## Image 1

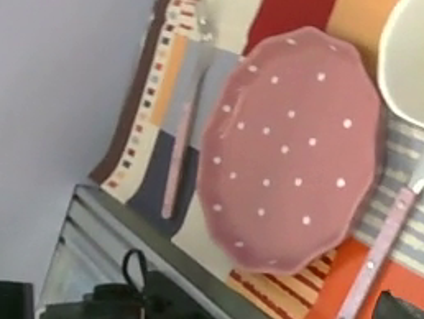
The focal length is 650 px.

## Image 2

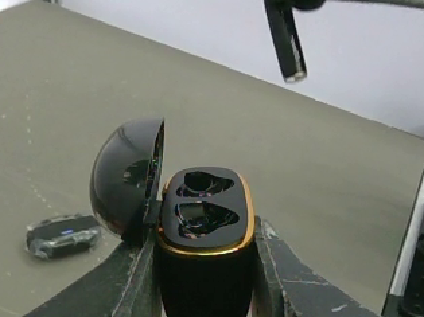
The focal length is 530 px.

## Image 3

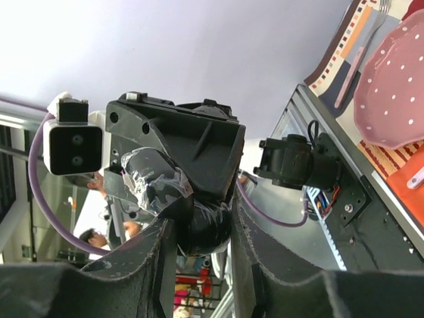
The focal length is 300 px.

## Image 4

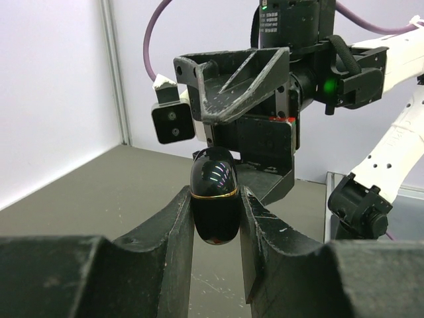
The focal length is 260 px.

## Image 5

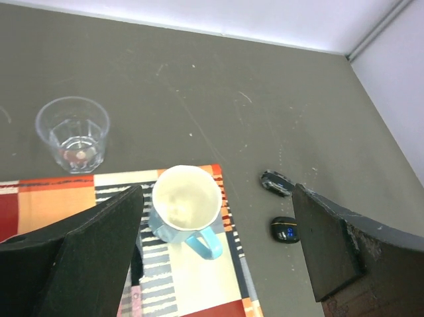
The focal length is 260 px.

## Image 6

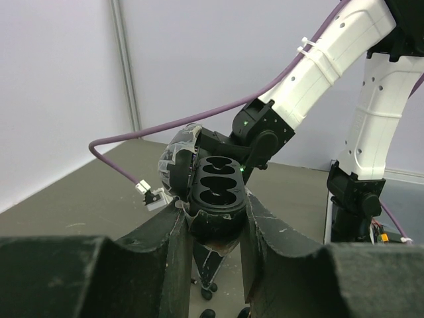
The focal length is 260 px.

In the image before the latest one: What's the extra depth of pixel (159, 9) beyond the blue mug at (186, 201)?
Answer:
Pixel (159, 9) is farther by 24.0 cm.
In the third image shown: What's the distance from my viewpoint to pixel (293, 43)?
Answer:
It's 68.8 cm away.
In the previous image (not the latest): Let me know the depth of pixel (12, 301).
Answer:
About 6.1 cm from the camera.
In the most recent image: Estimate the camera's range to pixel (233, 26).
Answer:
Approximately 72.7 cm.
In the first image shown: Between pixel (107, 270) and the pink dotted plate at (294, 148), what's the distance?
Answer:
~29.9 cm
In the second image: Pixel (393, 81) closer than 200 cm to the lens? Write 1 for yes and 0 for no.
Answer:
1
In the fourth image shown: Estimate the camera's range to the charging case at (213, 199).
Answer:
The charging case at (213, 199) sits about 12.2 cm away.
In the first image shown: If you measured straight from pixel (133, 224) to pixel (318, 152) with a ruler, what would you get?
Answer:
26.2 cm or so.
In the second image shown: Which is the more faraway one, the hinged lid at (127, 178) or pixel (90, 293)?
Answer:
Looks like the hinged lid at (127, 178).
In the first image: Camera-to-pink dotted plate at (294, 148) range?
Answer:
Roughly 51.8 cm.
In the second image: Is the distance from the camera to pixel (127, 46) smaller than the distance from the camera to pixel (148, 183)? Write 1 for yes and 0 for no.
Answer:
0
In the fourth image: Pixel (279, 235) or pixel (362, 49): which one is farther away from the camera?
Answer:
Pixel (362, 49) is the more distant one.
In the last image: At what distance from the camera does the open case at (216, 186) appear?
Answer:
11.9 cm or so.
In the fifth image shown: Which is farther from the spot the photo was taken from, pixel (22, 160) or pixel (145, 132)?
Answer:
Pixel (145, 132) is further.
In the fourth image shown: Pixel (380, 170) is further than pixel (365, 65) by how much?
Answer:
Depth difference is 14.3 cm.
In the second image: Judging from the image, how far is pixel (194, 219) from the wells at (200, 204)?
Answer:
Around 0.6 cm.
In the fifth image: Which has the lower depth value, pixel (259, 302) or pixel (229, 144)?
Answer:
It's pixel (259, 302).
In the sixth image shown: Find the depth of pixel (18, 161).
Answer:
Close to 65.5 cm.
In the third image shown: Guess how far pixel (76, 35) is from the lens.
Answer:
Close to 65.5 cm.
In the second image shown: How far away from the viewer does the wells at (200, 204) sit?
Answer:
12.8 cm.
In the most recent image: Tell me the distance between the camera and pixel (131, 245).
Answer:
I'd say 6.7 cm.
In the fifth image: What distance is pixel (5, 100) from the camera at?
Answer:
It's 40.2 cm away.
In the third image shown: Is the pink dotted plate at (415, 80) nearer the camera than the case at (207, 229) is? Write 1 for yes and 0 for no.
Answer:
0
